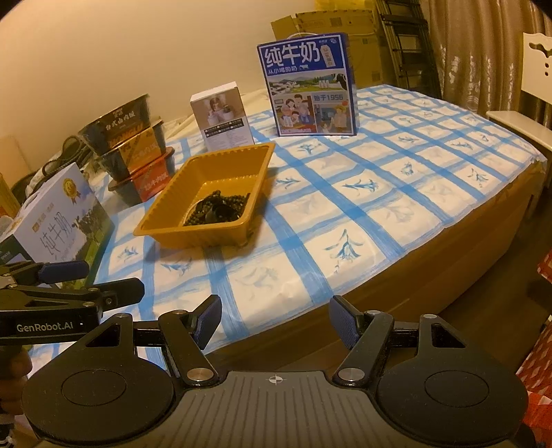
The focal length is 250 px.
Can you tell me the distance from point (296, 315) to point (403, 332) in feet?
0.804

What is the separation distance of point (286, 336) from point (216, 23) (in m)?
1.511

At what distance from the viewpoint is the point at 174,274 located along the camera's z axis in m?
0.389

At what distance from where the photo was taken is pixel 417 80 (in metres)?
1.412

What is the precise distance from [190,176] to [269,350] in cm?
41.3

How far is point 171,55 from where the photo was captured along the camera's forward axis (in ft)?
3.449

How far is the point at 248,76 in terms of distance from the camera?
1278 mm

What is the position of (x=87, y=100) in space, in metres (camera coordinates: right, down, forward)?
(-1.043, -0.764, 0.990)

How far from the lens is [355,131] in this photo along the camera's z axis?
617 millimetres

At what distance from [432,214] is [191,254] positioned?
39.8cm

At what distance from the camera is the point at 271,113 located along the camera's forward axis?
937mm

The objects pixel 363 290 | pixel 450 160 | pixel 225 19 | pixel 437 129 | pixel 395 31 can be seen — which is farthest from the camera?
pixel 395 31

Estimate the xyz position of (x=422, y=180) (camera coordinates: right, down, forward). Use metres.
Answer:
(0.279, -0.111, 0.425)

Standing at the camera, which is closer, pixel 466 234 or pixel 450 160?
pixel 466 234

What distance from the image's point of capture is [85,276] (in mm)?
211

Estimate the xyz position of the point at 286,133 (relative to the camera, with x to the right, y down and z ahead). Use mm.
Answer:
(33, -303, 699)

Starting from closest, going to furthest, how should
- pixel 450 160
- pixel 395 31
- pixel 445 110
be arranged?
pixel 450 160, pixel 445 110, pixel 395 31

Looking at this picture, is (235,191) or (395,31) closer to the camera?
(235,191)

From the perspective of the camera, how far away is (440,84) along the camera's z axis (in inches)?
55.57

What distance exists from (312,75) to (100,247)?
2.146 ft

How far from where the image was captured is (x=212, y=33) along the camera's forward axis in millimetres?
1048

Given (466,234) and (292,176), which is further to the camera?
(292,176)

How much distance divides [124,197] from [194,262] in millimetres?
363
